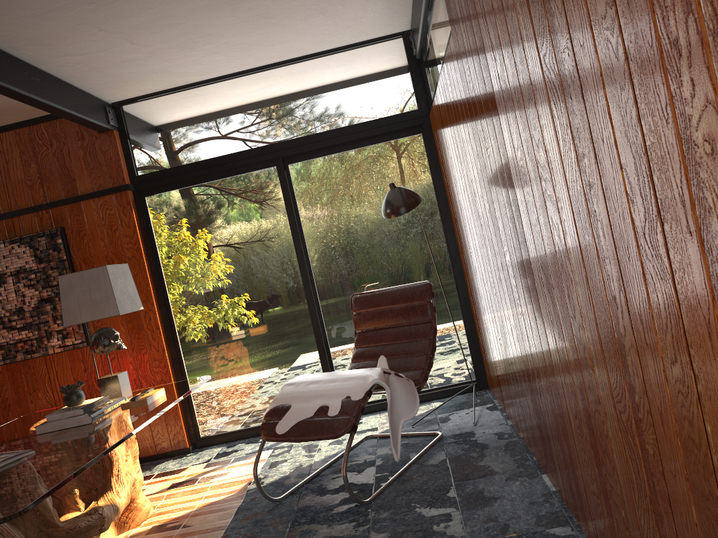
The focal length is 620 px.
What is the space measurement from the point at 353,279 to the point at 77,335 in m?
2.00

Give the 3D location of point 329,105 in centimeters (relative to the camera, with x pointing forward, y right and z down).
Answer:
(439, -21, -116)

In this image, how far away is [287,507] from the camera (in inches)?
120

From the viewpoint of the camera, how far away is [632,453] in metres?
1.44

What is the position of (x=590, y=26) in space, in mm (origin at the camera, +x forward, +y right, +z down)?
(1131, 420, -440)

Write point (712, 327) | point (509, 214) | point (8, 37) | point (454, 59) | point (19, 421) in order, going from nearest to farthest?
point (712, 327) → point (509, 214) → point (454, 59) → point (8, 37) → point (19, 421)

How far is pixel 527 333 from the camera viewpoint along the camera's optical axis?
243cm

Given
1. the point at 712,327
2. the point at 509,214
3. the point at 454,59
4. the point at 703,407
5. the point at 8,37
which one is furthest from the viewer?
the point at 8,37

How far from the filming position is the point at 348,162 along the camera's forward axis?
4447mm

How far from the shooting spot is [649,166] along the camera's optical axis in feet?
3.33

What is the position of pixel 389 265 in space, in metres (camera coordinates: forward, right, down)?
(4.46, 0.22, -0.02)

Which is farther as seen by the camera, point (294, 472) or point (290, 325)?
point (290, 325)

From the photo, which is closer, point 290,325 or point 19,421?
point 19,421

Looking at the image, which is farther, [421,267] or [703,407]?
[421,267]

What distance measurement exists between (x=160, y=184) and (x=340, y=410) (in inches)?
94.9

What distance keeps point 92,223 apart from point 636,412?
403 centimetres

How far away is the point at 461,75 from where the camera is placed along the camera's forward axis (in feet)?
8.63

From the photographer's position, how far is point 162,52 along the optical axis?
375 cm

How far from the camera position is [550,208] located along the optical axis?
1.69 metres

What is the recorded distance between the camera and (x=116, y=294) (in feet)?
10.9

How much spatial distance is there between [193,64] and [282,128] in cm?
73

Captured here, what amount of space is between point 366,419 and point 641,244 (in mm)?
3407

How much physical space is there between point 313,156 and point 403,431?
200cm
